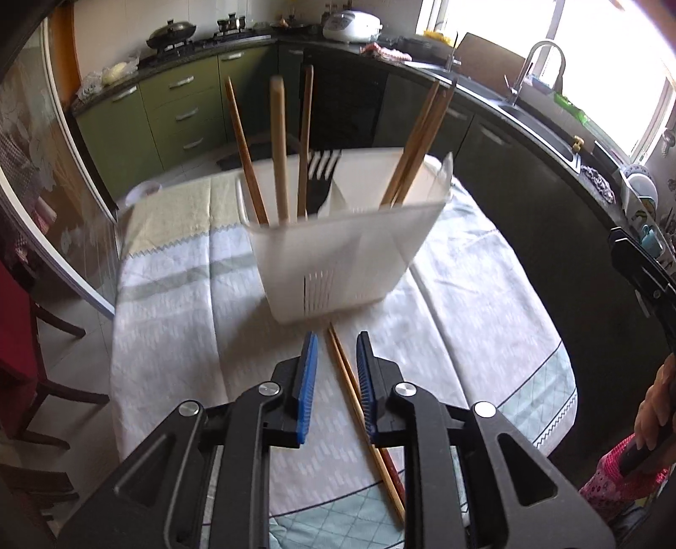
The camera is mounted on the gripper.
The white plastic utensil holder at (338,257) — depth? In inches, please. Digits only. 7.2
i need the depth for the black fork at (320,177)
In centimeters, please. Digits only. 18.5
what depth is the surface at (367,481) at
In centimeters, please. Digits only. 19.1
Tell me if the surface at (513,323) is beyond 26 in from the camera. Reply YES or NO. NO
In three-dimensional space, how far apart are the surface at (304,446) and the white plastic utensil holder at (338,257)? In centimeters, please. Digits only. 17.8
